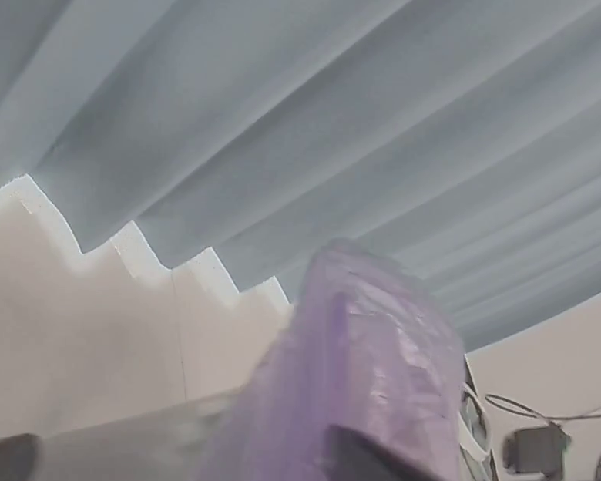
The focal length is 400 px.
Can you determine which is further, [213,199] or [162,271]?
[162,271]

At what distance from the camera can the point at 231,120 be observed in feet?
1.333

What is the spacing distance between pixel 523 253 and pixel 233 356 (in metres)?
0.893

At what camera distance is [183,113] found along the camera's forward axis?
415 millimetres

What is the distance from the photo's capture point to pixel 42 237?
1.653 feet

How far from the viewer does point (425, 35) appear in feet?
1.457

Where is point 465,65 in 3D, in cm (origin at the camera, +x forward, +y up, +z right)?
(45.2, 19.8, 20.1)

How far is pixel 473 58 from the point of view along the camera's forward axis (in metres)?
0.447

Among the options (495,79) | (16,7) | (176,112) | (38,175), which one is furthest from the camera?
(495,79)

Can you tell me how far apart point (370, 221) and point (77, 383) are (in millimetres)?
534

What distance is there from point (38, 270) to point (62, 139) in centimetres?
19.2

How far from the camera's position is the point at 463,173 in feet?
2.149

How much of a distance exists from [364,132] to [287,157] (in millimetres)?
105

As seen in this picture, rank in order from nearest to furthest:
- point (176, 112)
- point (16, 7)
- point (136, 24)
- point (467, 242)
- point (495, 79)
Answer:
point (16, 7), point (136, 24), point (176, 112), point (495, 79), point (467, 242)

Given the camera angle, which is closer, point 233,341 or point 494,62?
point 494,62

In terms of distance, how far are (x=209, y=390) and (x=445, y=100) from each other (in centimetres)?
57.9

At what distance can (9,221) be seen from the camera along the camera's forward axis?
46.1cm

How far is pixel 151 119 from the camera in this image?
1.398 ft

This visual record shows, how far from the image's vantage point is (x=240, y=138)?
21.15 inches

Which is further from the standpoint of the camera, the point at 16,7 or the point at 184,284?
the point at 184,284

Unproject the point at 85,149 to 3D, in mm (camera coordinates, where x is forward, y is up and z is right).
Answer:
(460, 122, -275)

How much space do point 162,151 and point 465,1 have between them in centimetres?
39.2

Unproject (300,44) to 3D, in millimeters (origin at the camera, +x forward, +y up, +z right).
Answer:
(363, 184, 8)
